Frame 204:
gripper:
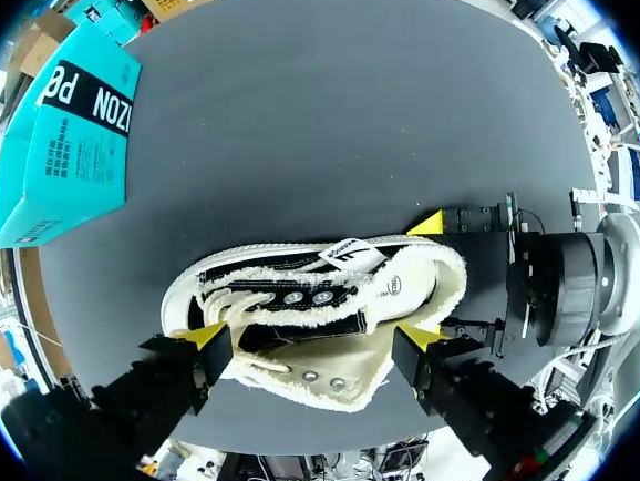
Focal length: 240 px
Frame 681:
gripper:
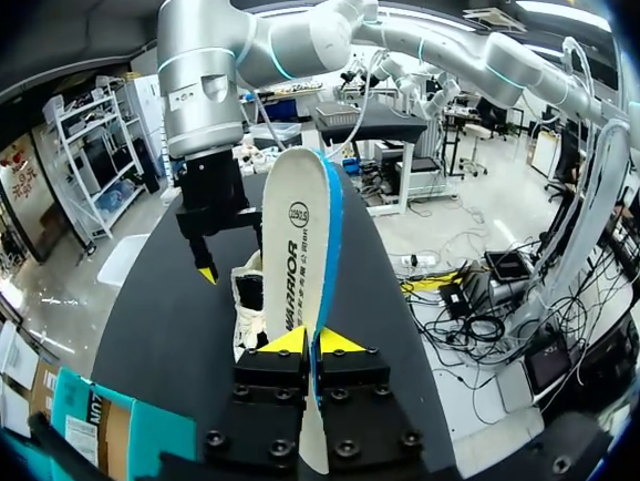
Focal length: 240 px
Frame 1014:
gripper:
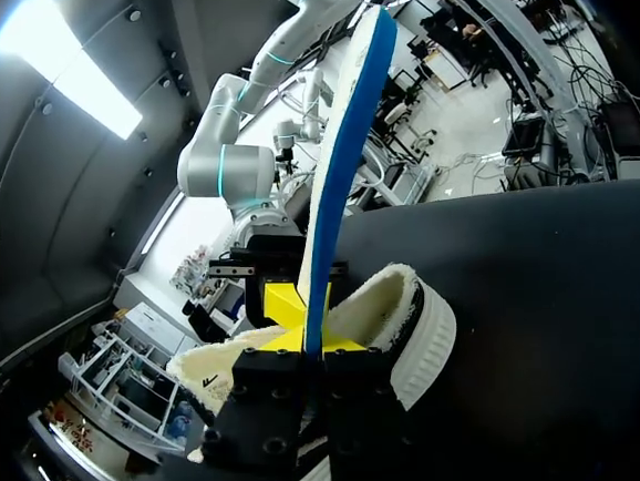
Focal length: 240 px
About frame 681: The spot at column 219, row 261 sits 20.0 in from the camera.
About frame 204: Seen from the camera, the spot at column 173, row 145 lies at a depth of 7.9 in.
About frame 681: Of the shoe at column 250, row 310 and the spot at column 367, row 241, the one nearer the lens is the shoe at column 250, row 310.
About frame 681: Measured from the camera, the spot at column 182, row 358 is 13.0 in away.
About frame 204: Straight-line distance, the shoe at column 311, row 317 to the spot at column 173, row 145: 8.9 in.
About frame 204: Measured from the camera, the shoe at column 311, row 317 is 4.7 in away.
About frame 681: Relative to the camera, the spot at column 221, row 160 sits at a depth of 9.7 in.
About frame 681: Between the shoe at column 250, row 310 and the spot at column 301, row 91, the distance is 175.8 in.
